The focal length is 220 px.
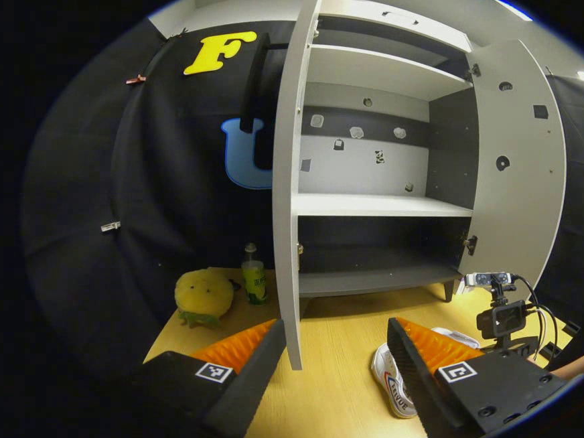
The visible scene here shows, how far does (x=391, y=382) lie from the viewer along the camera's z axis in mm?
240

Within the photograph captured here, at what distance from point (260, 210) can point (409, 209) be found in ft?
1.681

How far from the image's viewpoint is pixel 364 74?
1.572 ft

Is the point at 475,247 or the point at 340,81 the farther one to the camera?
the point at 340,81

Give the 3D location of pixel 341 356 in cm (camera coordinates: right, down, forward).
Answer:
(9.2, 34.5, 37.3)

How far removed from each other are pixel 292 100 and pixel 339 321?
557 millimetres

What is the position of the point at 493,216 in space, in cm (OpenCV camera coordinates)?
(47.3, -1.0, 34.4)

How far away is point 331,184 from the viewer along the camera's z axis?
0.681 metres

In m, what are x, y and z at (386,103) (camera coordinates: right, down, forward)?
(0.305, -0.468, 0.598)

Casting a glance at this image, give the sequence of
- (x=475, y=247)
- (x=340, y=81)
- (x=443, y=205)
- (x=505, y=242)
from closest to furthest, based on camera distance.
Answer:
1. (x=505, y=242)
2. (x=475, y=247)
3. (x=443, y=205)
4. (x=340, y=81)

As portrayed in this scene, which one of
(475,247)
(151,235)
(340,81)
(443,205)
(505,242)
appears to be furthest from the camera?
(151,235)

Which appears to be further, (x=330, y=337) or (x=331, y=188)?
(x=331, y=188)

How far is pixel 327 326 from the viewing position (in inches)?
19.02

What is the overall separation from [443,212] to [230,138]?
720 millimetres

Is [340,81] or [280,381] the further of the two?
[340,81]

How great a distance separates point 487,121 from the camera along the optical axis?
1.043 ft

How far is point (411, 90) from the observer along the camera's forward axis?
520mm

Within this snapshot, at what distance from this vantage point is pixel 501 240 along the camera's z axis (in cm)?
31.1

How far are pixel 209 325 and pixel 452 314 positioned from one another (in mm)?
685

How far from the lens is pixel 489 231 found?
0.354 m

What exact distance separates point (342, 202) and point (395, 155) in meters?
0.343

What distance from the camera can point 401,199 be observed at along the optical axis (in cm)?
57.1

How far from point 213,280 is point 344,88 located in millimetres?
797
